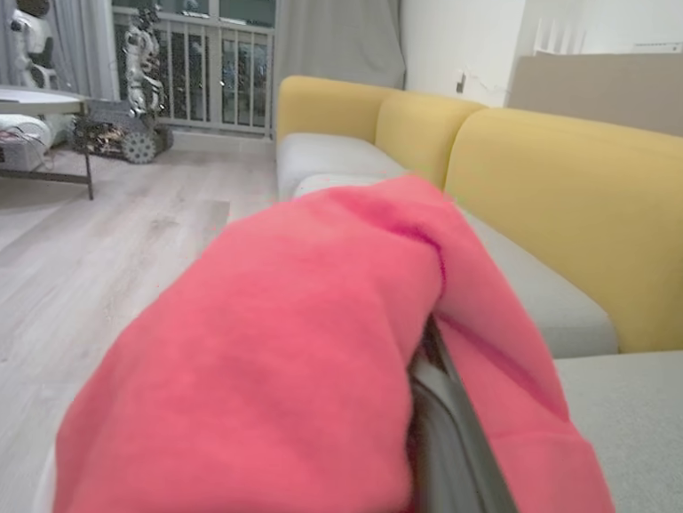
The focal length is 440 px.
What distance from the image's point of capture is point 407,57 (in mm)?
3176

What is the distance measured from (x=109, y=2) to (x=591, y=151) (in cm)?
348.9

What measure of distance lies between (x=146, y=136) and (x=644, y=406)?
315.8 cm

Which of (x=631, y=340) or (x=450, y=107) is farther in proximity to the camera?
(x=450, y=107)

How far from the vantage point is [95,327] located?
1.263 metres

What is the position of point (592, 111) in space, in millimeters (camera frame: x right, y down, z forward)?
(811, -466, 1340)

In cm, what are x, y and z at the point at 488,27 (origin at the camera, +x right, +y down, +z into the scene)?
(71.9, -112.3, 206.8)

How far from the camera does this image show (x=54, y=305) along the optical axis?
1.351 meters

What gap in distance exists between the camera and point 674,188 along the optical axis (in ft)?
2.513

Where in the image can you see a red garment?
[279,343]

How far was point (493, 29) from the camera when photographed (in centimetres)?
201.5

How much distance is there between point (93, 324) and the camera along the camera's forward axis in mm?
1279

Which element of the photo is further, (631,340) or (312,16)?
(312,16)

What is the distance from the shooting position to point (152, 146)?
307.0 cm

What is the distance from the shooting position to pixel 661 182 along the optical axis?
0.792 metres

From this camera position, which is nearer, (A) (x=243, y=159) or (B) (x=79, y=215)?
(B) (x=79, y=215)

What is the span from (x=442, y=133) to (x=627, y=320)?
1.158 metres

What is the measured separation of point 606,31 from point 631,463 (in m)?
1.820
